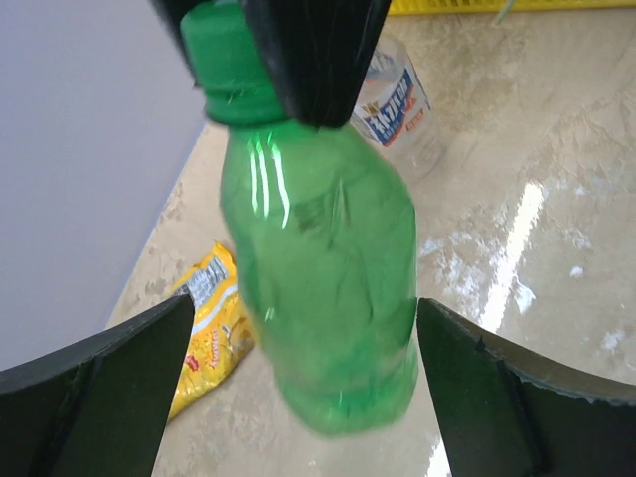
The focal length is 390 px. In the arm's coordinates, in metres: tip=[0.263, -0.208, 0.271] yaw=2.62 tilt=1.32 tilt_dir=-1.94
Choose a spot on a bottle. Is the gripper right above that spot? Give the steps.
Bottle: at (319, 213)
Going straight down, the gripper lands at: (458, 371)
Offset right in the picture ≈ 0.040 m, after correcting for the viewing angle (in raw pixels, the point is left of the landing spot)
Offset up in the picture ≈ 0.002 m
Picture right, in the arm's axes = (cos(yaw), sin(yaw)) = (cos(2.62), sin(2.62)) = (-0.867, 0.498)
Picture up, in the arm's axes = (-sin(yaw), cos(yaw)) = (-0.498, -0.867)
Move = offset right * picture right + offset up * picture up = 0.040 * (-0.867, 0.498) + 0.002 * (-0.498, -0.867) = (-0.036, 0.018) m
Target = tip + move = (0.263, -0.208) + (-0.036, 0.018) = (0.227, -0.190) m
Distance to move = sqrt((-0.036)^2 + 0.018^2) = 0.040 m
Lined up (within 0.02 m)? 0.040 >= 0.02, so no
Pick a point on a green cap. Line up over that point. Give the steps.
Green cap: at (231, 74)
Going straight down, the gripper lands at: (458, 371)
Offset right in the picture ≈ 0.039 m, after correcting for the viewing angle (in raw pixels, the point is left of the landing spot)
Offset up in the picture ≈ 0.018 m
Picture right, in the arm's axes = (cos(yaw), sin(yaw)) = (cos(2.62), sin(2.62)) = (-0.867, 0.498)
Picture up, in the arm's axes = (-sin(yaw), cos(yaw)) = (-0.498, -0.867)
Move = offset right * picture right + offset up * picture up = 0.039 * (-0.867, 0.498) + 0.018 * (-0.498, -0.867) = (-0.043, 0.004) m
Target = tip + move = (0.263, -0.208) + (-0.043, 0.004) = (0.220, -0.204) m
Distance to move = sqrt((-0.043)^2 + 0.004^2) = 0.043 m
Lined up before moving (within 0.02 m)? 0.043 >= 0.02, so no
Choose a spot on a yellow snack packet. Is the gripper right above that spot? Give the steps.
Yellow snack packet: at (222, 338)
Going straight down, the gripper lands at: (458, 371)
Offset right in the picture ≈ -0.266 m
Offset up in the picture ≈ 0.051 m
Picture right, in the arm's axes = (cos(yaw), sin(yaw)) = (cos(2.62), sin(2.62)) = (-0.867, 0.498)
Picture up, in the arm's axes = (-sin(yaw), cos(yaw)) = (-0.498, -0.867)
Move = offset right * picture right + offset up * picture up = -0.266 * (-0.867, 0.498) + 0.051 * (-0.498, -0.867) = (0.205, -0.177) m
Target = tip + move = (0.263, -0.208) + (0.205, -0.177) = (0.468, -0.385) m
Distance to move = sqrt(0.205^2 + (-0.177)^2) = 0.271 m
Lined up (within 0.02 m)? 0.271 >= 0.02, so no
